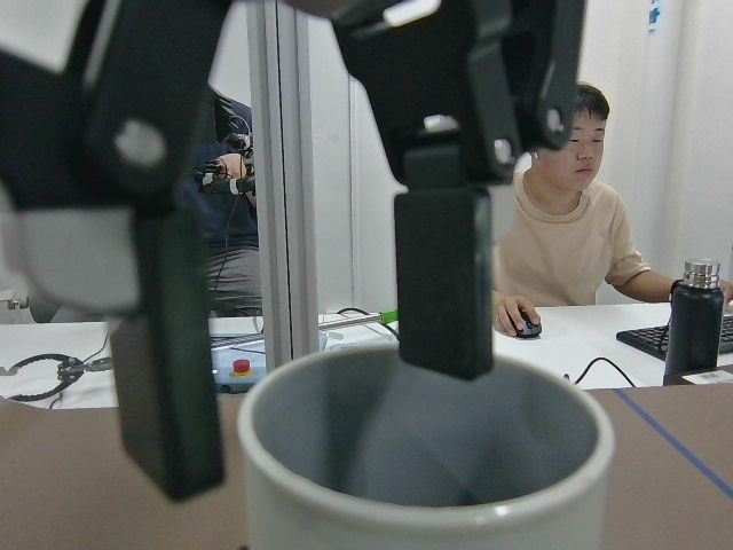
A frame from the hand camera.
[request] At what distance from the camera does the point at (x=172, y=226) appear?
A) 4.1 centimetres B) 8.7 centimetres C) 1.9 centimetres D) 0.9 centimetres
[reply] B
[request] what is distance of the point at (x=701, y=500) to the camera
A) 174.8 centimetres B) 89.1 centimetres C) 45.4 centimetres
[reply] C
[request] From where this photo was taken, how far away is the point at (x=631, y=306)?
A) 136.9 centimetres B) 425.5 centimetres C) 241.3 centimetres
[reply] A
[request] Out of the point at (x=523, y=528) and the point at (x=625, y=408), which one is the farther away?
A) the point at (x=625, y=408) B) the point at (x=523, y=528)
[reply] A
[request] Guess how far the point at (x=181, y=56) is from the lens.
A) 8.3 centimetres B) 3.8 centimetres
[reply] A
